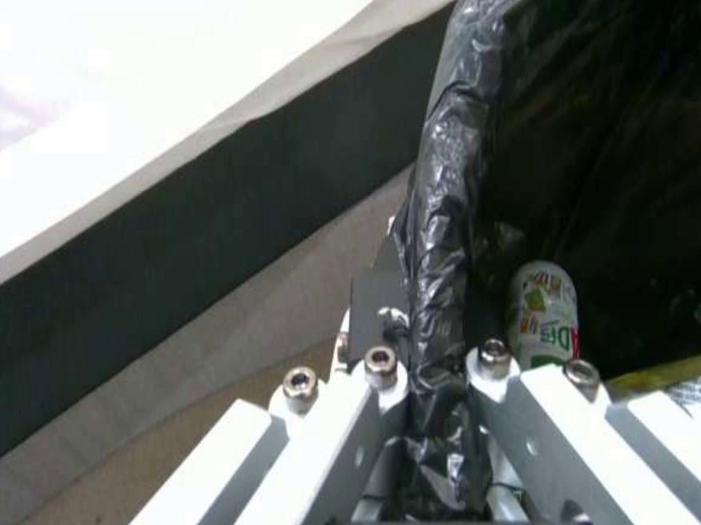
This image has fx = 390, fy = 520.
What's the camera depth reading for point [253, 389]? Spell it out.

four hundred eighty-six millimetres

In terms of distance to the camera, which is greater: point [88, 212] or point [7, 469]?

point [7, 469]

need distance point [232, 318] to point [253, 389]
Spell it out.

one hundred one millimetres

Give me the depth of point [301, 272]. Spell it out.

four hundred twenty-six millimetres

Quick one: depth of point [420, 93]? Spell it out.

three hundred eighty-seven millimetres

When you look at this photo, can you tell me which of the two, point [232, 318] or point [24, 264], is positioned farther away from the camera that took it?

point [232, 318]

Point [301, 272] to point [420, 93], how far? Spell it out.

one hundred eighty-five millimetres

